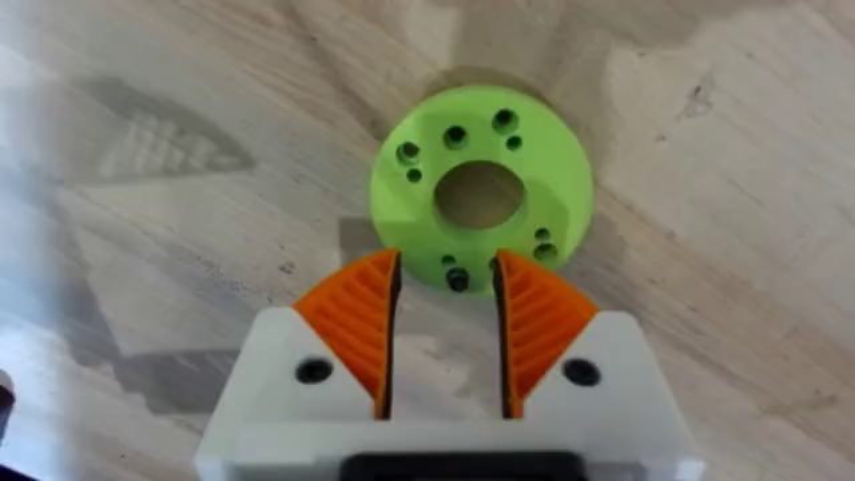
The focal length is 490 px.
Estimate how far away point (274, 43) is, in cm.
18.0
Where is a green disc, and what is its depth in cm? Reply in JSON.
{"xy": [476, 124], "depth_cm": 16.9}
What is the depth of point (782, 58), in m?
0.17
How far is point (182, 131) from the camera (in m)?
0.20
